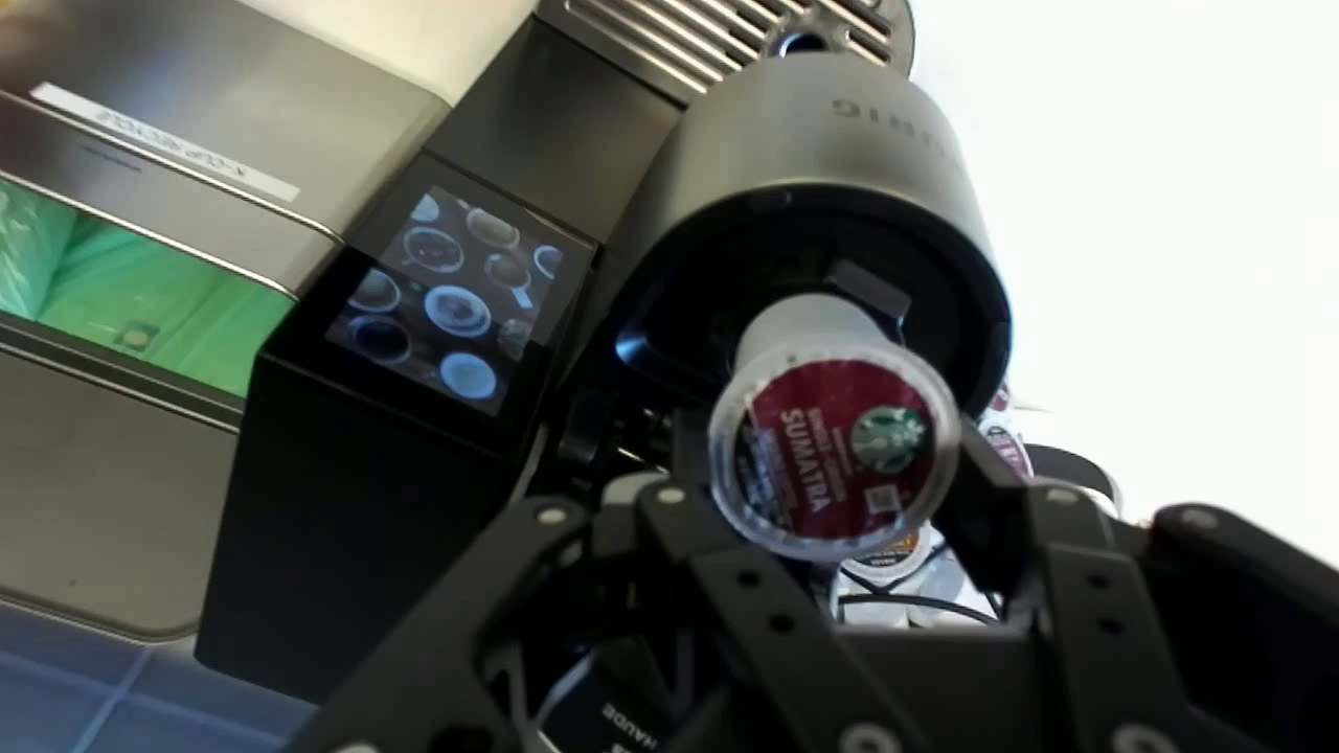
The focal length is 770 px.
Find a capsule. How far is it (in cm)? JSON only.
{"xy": [837, 451], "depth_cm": 14.5}
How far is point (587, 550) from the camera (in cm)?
11.7
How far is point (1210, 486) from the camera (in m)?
0.655
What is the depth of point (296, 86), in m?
0.445
